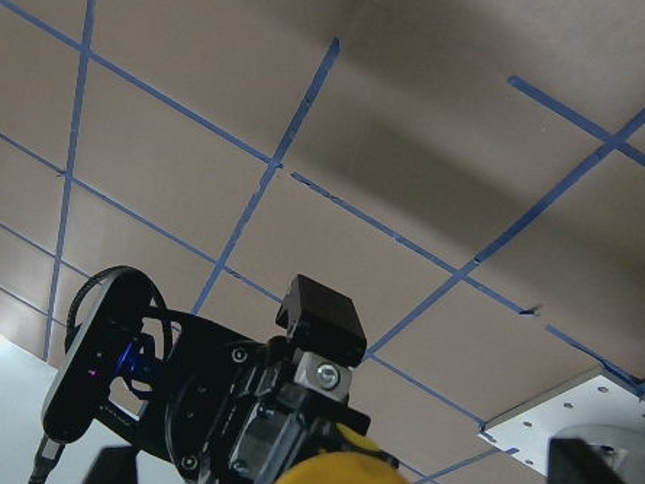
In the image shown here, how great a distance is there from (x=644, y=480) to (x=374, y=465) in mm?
767

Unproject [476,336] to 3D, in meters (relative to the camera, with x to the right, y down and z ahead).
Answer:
(0.185, 0.114, 0.831)

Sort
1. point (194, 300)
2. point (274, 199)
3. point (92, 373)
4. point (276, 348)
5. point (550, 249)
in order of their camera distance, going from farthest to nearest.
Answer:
point (194, 300) > point (274, 199) > point (550, 249) > point (92, 373) > point (276, 348)

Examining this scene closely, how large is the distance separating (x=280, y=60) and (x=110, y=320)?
0.372 m

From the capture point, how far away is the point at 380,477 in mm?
166

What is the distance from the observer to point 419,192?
0.689 meters

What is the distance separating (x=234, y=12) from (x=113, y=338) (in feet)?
1.249

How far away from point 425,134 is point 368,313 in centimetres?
31.7

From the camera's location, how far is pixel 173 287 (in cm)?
101.7

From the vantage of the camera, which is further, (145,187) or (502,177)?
(145,187)

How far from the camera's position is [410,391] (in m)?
0.981

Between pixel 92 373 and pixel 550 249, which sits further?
pixel 550 249

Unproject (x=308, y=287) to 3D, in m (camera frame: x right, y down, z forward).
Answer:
(-0.006, 0.020, 0.291)

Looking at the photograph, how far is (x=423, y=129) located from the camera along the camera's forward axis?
2.064ft

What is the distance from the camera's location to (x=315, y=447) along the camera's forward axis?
202mm

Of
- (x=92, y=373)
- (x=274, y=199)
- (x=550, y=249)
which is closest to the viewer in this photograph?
(x=92, y=373)

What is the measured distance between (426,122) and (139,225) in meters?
0.473

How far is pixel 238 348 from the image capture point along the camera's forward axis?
31.9cm

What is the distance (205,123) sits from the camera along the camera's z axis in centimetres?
72.9

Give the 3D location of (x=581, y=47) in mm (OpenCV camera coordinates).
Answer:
(197, -148, 517)

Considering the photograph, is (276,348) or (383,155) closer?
(276,348)

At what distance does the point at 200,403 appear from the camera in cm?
31.0

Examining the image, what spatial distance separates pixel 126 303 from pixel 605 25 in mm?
395
